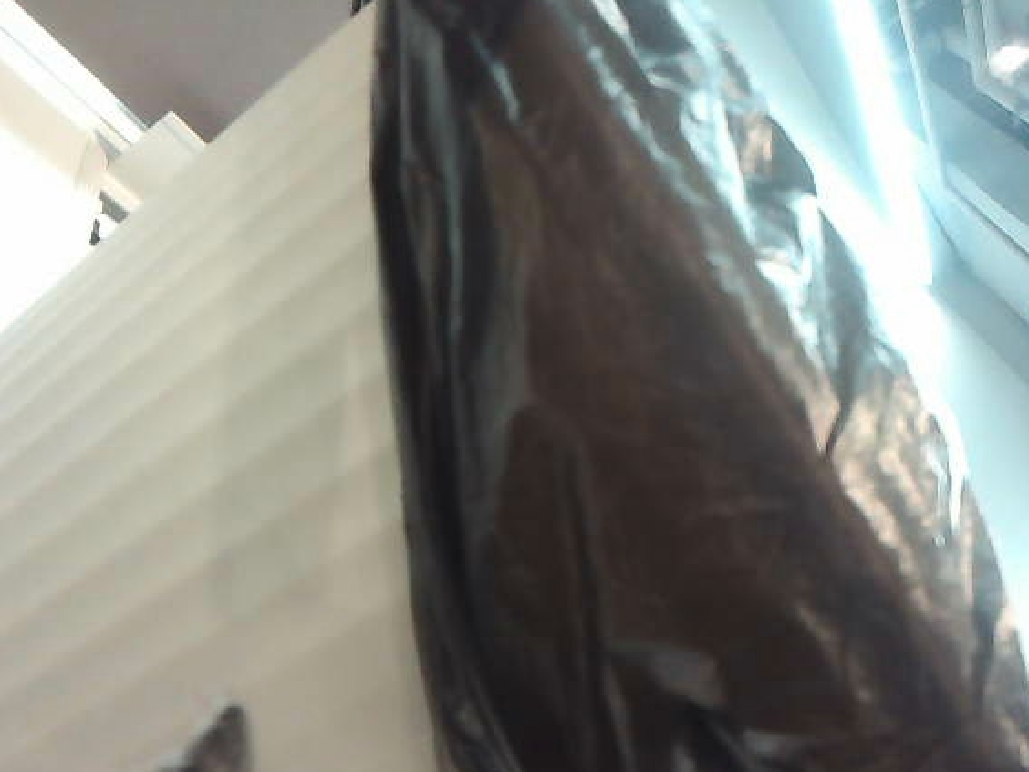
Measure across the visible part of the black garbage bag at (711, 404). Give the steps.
Real size ≈ 6.2 cm
Endpoints: (400, 434), (913, 385)
Size in pixels = √((913 - 400)² + (434 - 385)²) = 515 px
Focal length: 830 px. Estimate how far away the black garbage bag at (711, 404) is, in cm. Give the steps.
Distance = focal length · real size / size in pixels = 830 · 6.2 / 515 = 10.0 cm
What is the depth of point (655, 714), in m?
0.097
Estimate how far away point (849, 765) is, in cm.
9.3
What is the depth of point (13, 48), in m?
0.497
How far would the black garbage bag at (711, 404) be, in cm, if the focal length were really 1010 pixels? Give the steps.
Distance = focal length · real size / size in pixels = 1010 · 6.2 / 515 = 12.2 cm
